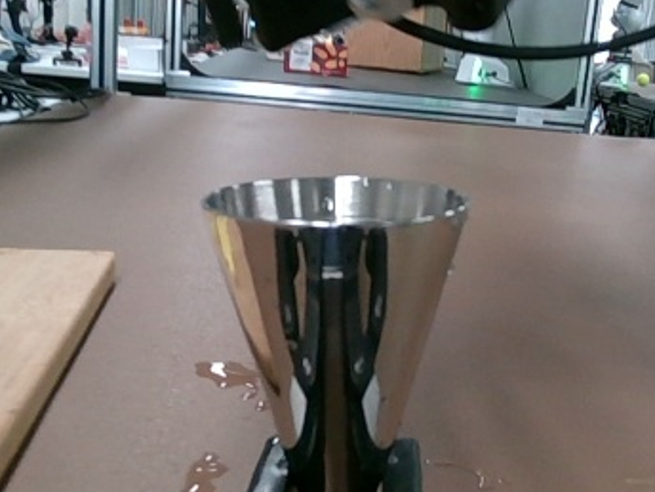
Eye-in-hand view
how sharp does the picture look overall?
a bit soft and grainy
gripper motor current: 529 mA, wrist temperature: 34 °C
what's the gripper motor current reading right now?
the gripper motor current is 529 mA.
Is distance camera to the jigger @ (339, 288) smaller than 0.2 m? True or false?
true
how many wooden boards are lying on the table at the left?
there's just one wooden board on the left.
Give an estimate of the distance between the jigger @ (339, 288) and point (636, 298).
about 0.47 m
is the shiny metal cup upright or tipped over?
upright, open end up
